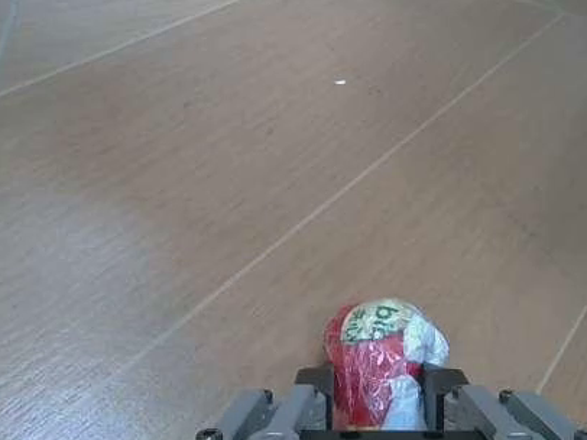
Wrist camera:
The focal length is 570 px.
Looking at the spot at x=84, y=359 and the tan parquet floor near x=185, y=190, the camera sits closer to the spot at x=84, y=359.
